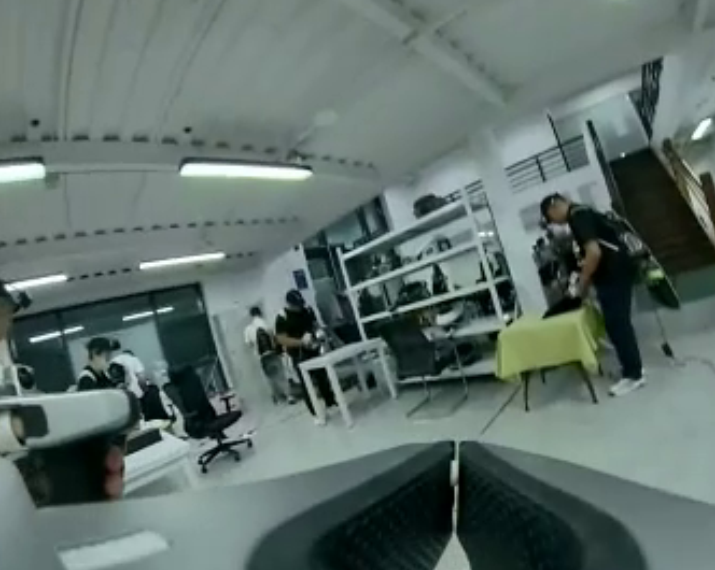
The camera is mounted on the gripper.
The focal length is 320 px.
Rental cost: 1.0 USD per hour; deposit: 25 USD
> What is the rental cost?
The rental cost is 1.0 USD per hour.
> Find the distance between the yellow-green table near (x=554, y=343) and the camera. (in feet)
approximately 3.5 ft
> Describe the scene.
A tilted view shows a large indoor workspace with a pale floor and long ceiling lights. Several people stand at tables around the room, with a shelving unit full of items behind them and a staircase on the right. Dark gripper jaws are visible at the bottom edge.
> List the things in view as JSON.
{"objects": ["people", "tables", "office chair", "shelving unit", "ceiling lights", "staircase", "backpack", "windows", "gripper jaws"]}
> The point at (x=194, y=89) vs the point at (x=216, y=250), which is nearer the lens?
the point at (x=194, y=89)
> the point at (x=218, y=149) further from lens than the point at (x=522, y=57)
yes
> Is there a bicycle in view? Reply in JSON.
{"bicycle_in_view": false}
